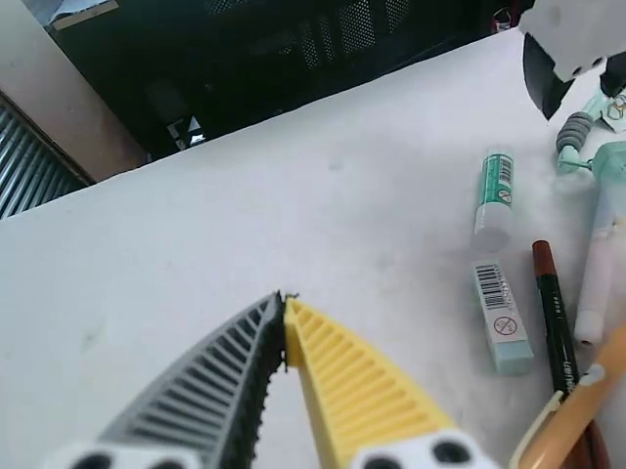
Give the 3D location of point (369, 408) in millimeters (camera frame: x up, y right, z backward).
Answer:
(-37, 11, -92)

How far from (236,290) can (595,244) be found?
0.710 ft

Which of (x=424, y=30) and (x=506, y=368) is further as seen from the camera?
(x=424, y=30)

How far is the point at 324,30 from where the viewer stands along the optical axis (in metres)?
0.520

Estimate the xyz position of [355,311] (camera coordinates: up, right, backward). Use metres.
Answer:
(-0.046, 0.024, -0.256)

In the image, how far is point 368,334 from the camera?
242mm

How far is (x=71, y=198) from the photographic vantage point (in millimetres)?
469

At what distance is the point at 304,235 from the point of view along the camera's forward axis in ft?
1.047

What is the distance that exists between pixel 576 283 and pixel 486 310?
2.01 inches

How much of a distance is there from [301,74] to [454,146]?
273 millimetres

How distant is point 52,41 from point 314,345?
139.5cm

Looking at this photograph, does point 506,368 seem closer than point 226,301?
Yes

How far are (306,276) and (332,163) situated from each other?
12.7 centimetres

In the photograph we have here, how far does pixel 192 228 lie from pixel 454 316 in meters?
0.224

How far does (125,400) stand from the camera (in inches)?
10.08

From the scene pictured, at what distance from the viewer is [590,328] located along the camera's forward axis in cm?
20.9

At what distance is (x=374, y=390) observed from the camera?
97 millimetres

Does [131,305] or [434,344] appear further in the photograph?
[131,305]

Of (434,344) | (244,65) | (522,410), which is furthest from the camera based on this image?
(244,65)

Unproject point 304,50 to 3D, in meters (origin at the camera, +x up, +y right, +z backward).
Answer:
(0.219, -0.011, -0.532)

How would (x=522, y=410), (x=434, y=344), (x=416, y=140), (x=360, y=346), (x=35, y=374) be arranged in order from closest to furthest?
1. (x=360, y=346)
2. (x=522, y=410)
3. (x=434, y=344)
4. (x=35, y=374)
5. (x=416, y=140)

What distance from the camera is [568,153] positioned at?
11.60 inches

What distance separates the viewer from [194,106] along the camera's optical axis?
58.7cm
